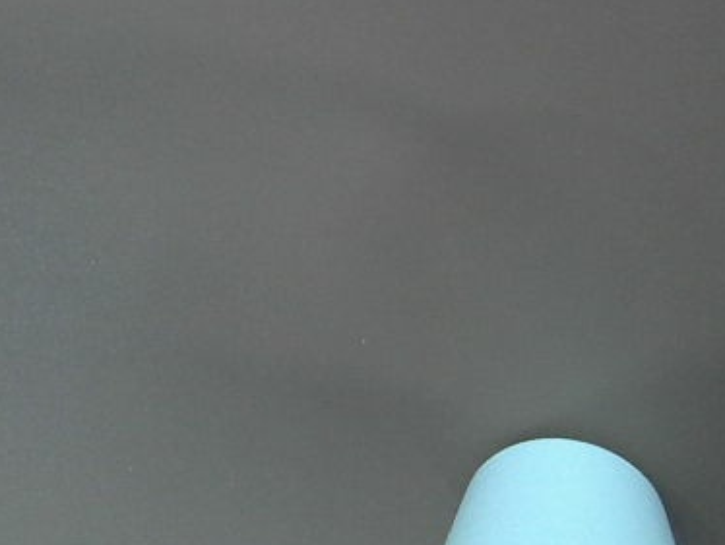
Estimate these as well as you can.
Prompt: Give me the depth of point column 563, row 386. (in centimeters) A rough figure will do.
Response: 25 cm

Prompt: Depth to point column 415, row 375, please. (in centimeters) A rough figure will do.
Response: 26 cm

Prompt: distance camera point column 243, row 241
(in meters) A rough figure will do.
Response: 0.25 m

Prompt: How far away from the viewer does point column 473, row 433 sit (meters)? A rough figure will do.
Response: 0.27 m

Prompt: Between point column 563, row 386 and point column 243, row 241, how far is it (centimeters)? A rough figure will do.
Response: 10 cm

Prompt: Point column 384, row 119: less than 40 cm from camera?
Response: yes

